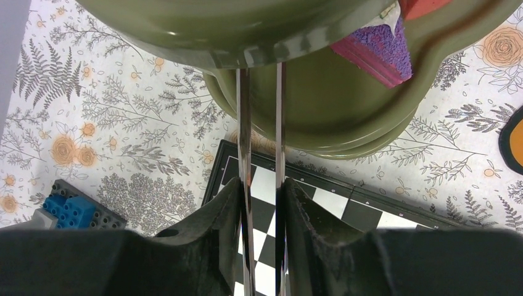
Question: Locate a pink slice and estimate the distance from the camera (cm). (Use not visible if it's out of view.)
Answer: x=375, y=55, 13.9 cm

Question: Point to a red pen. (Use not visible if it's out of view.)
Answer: not visible

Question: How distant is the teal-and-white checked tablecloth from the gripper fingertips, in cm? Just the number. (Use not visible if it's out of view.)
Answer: not visible

